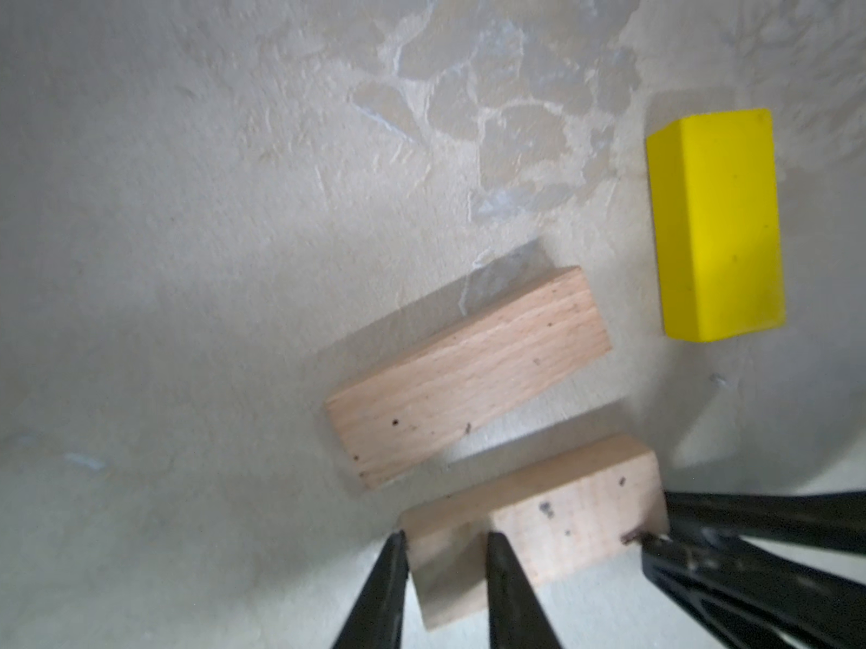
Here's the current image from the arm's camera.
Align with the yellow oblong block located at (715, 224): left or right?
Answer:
Right, I think.
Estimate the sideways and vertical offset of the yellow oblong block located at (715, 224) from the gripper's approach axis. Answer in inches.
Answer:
The gripper should go 3.1 in right and 2.5 in up.
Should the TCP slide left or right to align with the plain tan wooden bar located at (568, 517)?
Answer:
Right.
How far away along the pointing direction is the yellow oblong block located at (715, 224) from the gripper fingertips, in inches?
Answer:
1.6 in more.
